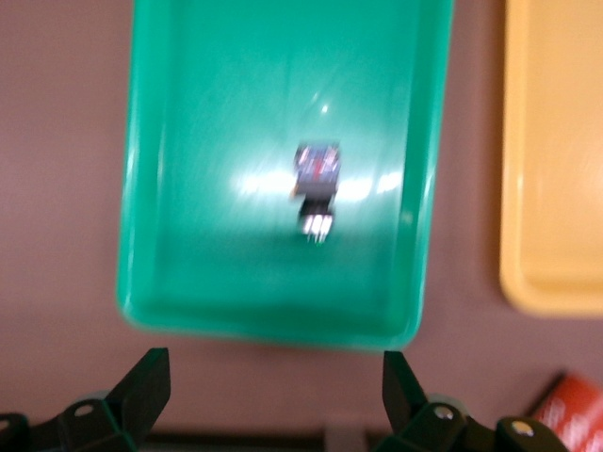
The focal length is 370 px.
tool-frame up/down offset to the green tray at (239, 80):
16.8cm up
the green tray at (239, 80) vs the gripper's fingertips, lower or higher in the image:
higher
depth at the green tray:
31.2cm
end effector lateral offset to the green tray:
4.3cm to the left
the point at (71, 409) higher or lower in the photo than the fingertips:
lower
